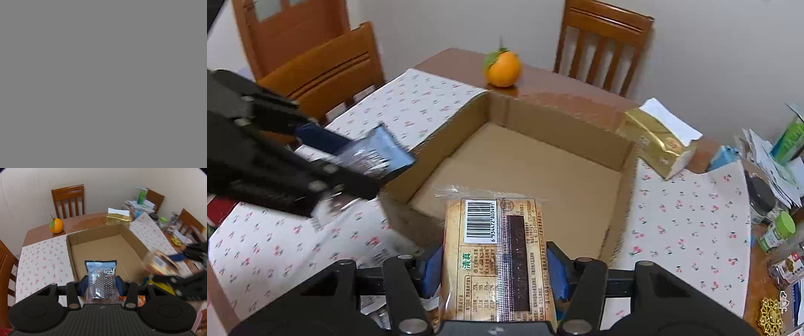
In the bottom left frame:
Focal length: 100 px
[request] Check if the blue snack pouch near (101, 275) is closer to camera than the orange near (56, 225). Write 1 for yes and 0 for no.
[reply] 1
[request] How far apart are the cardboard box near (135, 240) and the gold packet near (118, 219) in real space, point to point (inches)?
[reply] 7.3in
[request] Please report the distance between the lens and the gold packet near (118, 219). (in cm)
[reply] 48.0cm
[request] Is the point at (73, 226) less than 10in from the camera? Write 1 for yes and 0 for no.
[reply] 0
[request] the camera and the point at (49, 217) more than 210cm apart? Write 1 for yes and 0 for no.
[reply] 0
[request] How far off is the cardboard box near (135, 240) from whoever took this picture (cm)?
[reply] 35.5cm
